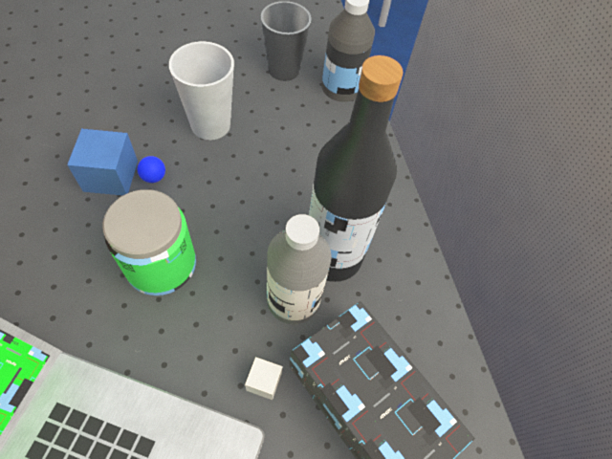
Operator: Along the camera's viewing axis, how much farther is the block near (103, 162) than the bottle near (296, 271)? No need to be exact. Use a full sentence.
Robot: The block near (103, 162) is more remote from the camera than the bottle near (296, 271) by 0.14m.
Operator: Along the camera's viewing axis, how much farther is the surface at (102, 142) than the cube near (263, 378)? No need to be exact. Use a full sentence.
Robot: The surface at (102, 142) is more remote from the camera than the cube near (263, 378) by 0.10m.
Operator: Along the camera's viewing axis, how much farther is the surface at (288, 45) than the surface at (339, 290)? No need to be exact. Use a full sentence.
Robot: The surface at (288, 45) is more remote from the camera than the surface at (339, 290) by 0.10m.
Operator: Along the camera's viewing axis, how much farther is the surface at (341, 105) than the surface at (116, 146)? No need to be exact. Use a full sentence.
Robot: The surface at (341, 105) is more remote from the camera than the surface at (116, 146) by 0.14m.
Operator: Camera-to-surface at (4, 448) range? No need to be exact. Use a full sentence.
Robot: In camera coordinates, the surface at (4, 448) has a depth of 0.47m.
